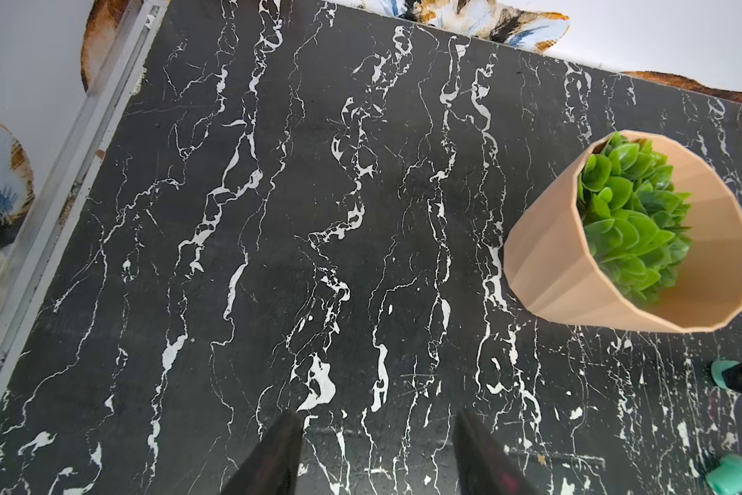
required lateral move for the plant pot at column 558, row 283 = right
the green plant at column 631, row 204 left or right of hand = right
Up/down (gripper camera) from the gripper axis to the green plant at column 631, row 204 = up
jaw tips to the plant pot forward along the gripper's axis (mm) = 126
